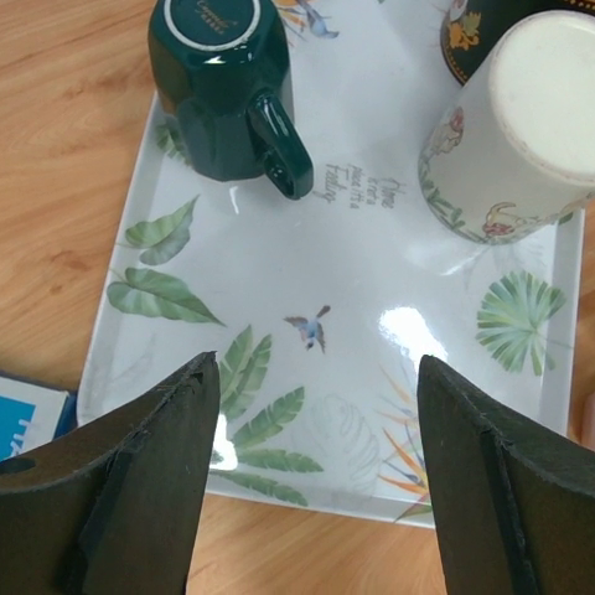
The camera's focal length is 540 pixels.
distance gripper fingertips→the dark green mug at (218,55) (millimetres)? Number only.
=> 182
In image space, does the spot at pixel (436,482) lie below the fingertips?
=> yes
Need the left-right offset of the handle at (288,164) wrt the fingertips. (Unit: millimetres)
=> left 19
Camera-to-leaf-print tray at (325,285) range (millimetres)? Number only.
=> 359
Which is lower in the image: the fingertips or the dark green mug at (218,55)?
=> the fingertips
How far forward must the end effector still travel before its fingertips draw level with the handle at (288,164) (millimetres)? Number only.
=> 176
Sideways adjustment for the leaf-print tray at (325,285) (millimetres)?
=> right 3
